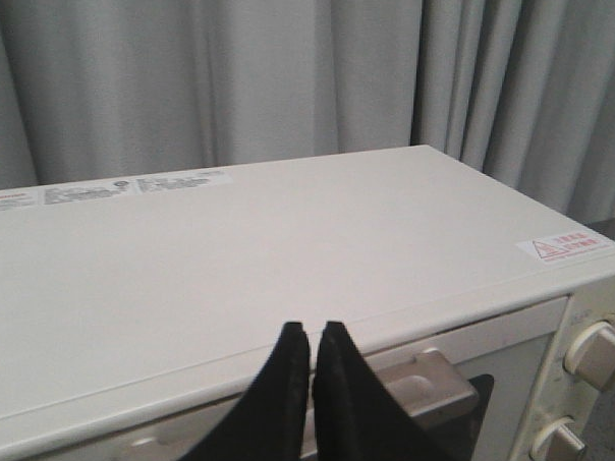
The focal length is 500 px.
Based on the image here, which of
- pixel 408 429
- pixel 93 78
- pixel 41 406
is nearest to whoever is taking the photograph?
pixel 408 429

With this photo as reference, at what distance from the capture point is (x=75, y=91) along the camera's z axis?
41.6cm

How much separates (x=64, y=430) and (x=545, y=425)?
0.850 ft

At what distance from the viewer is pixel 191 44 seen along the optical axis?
447mm

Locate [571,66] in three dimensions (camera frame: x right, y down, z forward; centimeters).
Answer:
(34.0, -21.1, 64.1)

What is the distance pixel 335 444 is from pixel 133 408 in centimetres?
11.3

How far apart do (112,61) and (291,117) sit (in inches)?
6.23

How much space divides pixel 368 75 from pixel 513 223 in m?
0.285

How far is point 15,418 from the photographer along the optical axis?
0.160 meters

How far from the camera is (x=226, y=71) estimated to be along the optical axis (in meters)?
0.456

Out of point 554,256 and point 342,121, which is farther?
point 342,121

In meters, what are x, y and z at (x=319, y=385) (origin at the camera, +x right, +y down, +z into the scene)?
(0.002, 0.030, 0.100)

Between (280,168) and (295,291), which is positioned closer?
(295,291)

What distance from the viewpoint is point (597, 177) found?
759 millimetres

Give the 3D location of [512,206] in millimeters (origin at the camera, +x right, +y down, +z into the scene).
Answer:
(133, -16, 325)

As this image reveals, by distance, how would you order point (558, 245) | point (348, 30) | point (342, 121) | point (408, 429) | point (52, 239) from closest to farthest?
point (408, 429) → point (52, 239) → point (558, 245) → point (348, 30) → point (342, 121)

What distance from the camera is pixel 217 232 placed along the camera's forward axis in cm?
27.0

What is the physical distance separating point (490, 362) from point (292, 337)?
178 mm

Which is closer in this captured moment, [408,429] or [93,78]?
[408,429]

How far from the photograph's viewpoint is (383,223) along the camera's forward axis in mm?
291

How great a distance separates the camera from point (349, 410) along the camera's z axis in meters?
0.077

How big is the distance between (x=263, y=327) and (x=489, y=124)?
0.516m

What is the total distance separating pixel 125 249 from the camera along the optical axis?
0.816 feet
